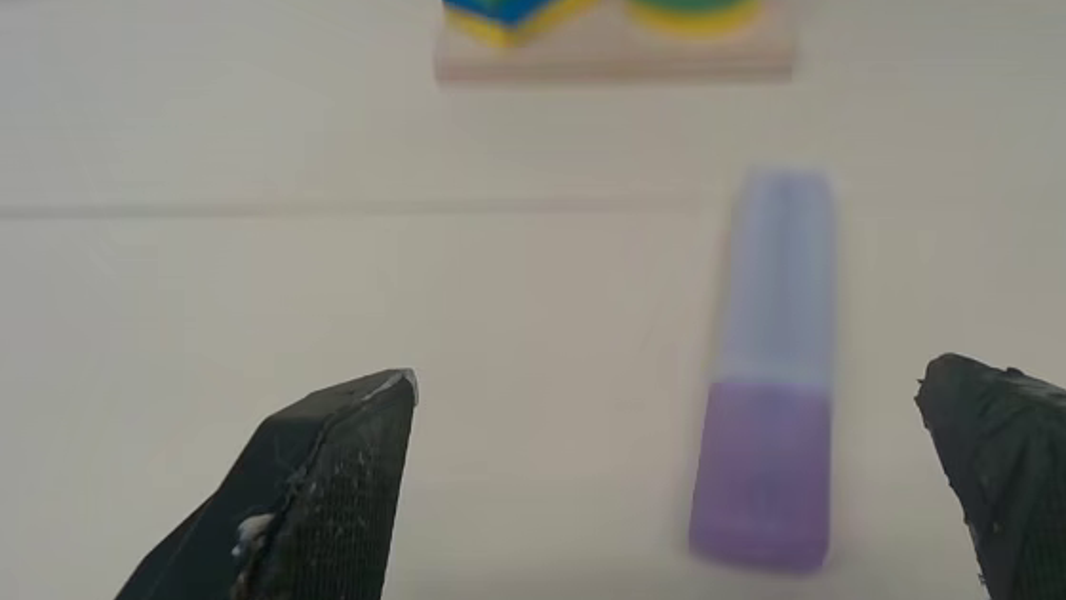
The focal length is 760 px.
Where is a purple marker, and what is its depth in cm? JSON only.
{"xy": [758, 513], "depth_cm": 14.2}
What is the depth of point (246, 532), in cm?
6.2
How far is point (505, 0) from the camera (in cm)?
25.8
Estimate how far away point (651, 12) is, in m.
0.267
